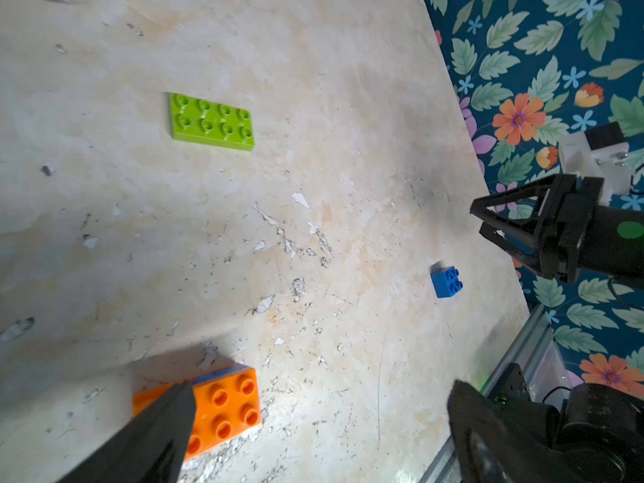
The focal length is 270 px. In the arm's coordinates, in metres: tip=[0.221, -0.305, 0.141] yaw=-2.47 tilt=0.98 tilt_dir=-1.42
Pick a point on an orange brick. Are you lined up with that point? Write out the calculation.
Orange brick: pixel (227, 415)
Going straight down, the gripper lands at: (239, 374)
Offset right in the picture ≈ -0.005 m
Offset up in the picture ≈ -0.019 m
Picture right, in the arm's axes = (cos(yaw), sin(yaw)) = (cos(-2.47), sin(-2.47)) = (-0.783, -0.622)
Picture up, in the arm's axes = (-sin(yaw), cos(yaw)) = (0.622, -0.783)
Move = offset right × picture right + offset up × picture up = -0.005 × (-0.783, -0.622) + (-0.019) × (0.622, -0.783) = (-0.008, 0.018) m
Target = tip + move = (0.221, -0.305) + (-0.008, 0.018) = (0.213, -0.287) m
Distance to move = √((-0.008)² + 0.018²) = 0.01970 m
Lined up (within 0.02 m)? 0.01970 < 0.02, so yes
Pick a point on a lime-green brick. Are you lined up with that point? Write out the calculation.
Lime-green brick: pixel (206, 123)
Going straight down, the gripper lands at: (239, 374)
Offset right in the picture ≈ -0.036 m
Offset up in the picture ≈ 0.172 m
Picture right, in the arm's axes = (cos(yaw), sin(yaw)) = (cos(-2.47), sin(-2.47)) = (-0.783, -0.622)
Picture up, in the arm's axes = (-sin(yaw), cos(yaw)) = (0.622, -0.783)
Move = offset right × picture right + offset up × picture up = -0.036 × (-0.783, -0.622) + 0.172 × (0.622, -0.783) = (0.135, -0.112) m
Target = tip + move = (0.221, -0.305) + (0.135, -0.112) = (0.356, -0.417) m
Distance to move = √(0.135² + (-0.112)²) = 0.175 m
Lined up (within 0.02 m)? 0.175 ≥ 0.02, so no
